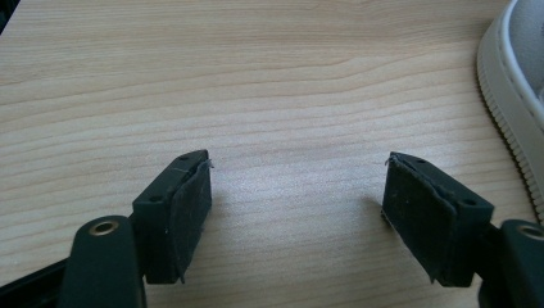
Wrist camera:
(1) What's the camera's distance to the point at (298, 225) (meters)?
Solution: 0.103 m
(2) At what distance from the camera does the point at (371, 194) appear (meters)?
Solution: 0.109 m
(3) From the point at (298, 225), how far is the point at (477, 14) (meters)?
Solution: 0.172 m
(4) How far off is the point at (303, 42) from the point at (102, 140) (meters)?
Solution: 0.112 m
